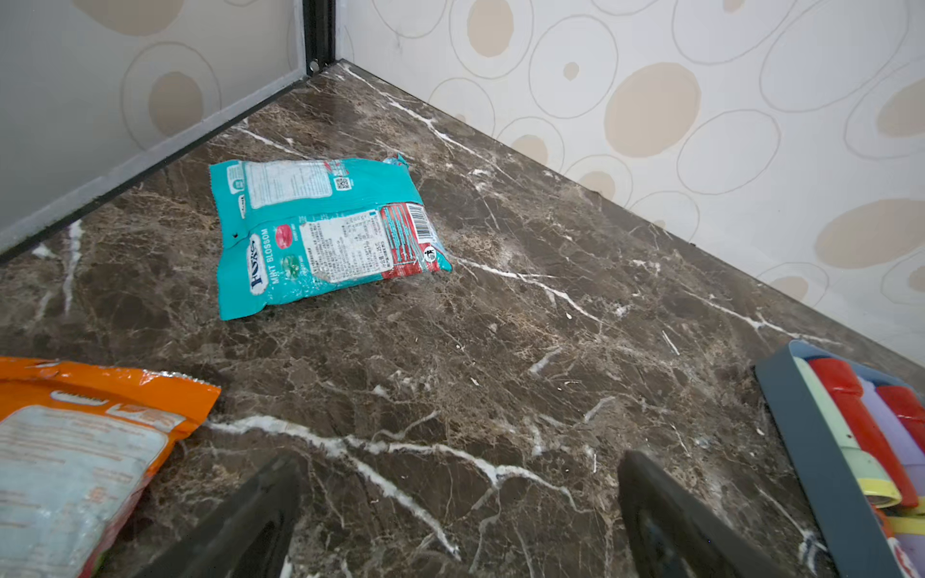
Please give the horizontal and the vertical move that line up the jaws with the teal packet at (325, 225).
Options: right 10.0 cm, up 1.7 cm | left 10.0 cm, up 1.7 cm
left 10.0 cm, up 1.7 cm
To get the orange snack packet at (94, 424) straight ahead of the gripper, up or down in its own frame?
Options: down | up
down
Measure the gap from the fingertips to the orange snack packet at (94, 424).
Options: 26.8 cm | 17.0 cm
17.0 cm
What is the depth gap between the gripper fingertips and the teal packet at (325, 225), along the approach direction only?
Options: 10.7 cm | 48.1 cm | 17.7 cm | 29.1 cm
17.7 cm
